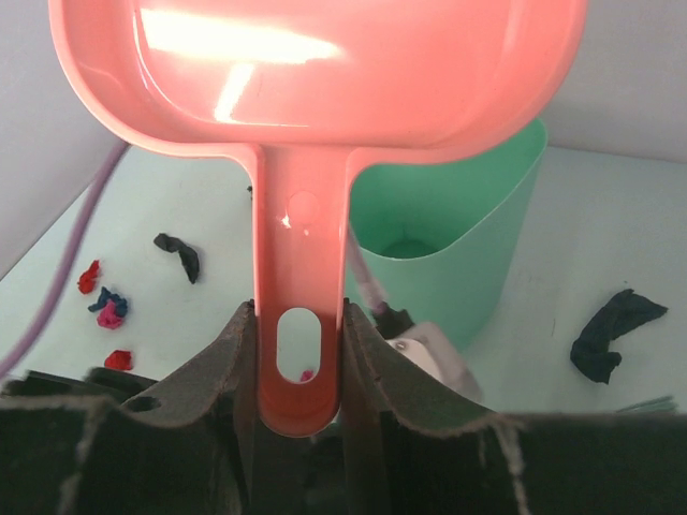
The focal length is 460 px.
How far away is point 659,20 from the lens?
55.8 centimetres

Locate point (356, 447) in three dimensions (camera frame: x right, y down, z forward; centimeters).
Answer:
(0.2, 3.8, 9.2)

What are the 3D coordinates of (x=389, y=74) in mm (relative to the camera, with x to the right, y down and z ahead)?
(14, -57, 147)

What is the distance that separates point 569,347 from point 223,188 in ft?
1.92

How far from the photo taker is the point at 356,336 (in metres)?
0.11

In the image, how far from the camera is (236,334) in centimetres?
11.1

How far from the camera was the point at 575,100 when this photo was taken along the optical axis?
67.5 centimetres

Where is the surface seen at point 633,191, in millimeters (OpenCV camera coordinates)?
(399, -91, 668)

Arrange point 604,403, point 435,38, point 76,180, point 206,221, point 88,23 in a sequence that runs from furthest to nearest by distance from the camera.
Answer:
point 76,180
point 206,221
point 604,403
point 435,38
point 88,23

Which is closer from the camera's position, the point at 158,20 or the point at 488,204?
the point at 158,20

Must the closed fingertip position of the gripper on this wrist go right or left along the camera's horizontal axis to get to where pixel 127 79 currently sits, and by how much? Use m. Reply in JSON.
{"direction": "left", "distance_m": 0.052}

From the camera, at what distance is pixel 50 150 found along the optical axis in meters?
0.87

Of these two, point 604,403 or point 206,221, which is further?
point 206,221

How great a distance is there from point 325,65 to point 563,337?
512 mm

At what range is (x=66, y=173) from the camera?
914 mm

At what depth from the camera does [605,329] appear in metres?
0.55

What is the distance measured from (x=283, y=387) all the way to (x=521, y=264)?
55.1 cm

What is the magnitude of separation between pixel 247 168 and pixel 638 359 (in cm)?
55.4

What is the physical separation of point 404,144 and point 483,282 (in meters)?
0.35

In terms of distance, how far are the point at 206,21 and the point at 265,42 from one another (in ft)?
0.06

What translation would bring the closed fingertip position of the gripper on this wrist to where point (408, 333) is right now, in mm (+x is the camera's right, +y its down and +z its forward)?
(45, 20, 84)

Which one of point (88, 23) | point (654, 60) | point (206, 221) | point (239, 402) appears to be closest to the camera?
point (239, 402)

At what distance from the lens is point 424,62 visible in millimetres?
147

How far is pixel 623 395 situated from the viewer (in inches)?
20.08

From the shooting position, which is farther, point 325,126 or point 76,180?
point 76,180

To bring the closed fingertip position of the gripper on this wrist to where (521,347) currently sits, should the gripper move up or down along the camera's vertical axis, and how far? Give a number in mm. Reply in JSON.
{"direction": "down", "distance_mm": 88}

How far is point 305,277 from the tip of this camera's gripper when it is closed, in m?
0.02
